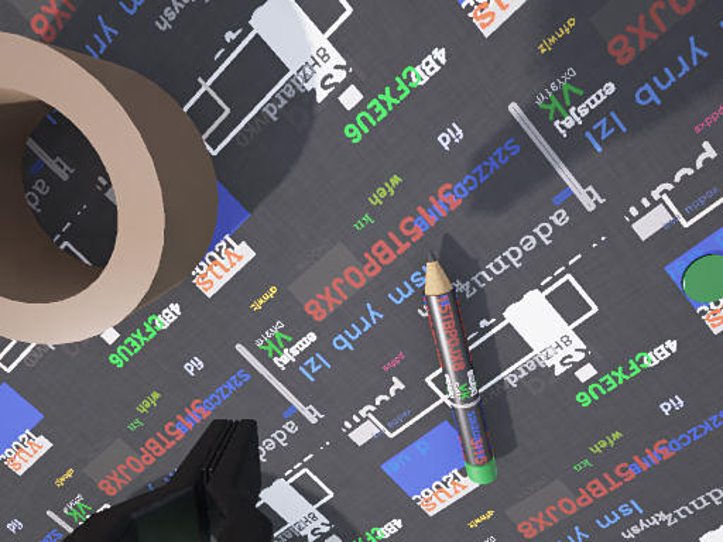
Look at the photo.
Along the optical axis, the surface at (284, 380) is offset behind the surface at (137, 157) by 7.4cm.
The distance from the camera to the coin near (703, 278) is 18.8cm.
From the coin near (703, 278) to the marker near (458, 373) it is 11.3cm.
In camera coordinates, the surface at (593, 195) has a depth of 18.4cm.
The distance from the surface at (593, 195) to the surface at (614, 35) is 6.1cm.
